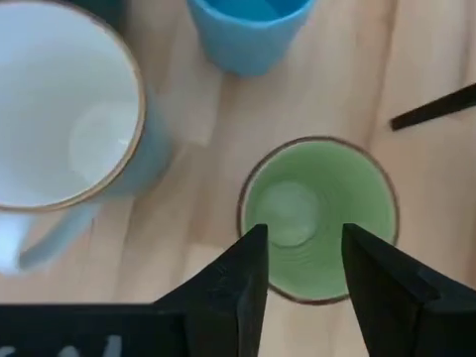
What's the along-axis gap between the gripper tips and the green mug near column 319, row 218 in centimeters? 13.8 cm
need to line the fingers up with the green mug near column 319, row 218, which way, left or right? Right
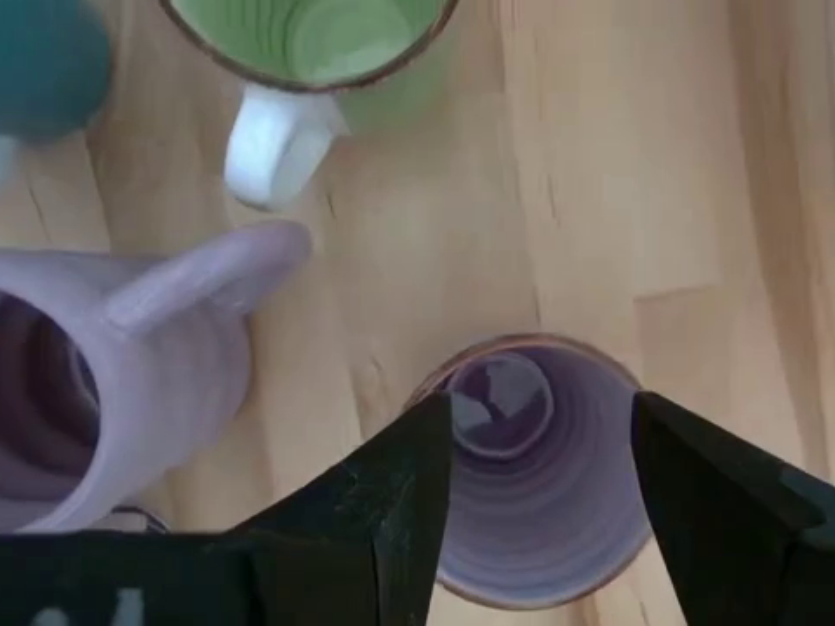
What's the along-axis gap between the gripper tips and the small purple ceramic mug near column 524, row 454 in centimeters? 12.4 cm
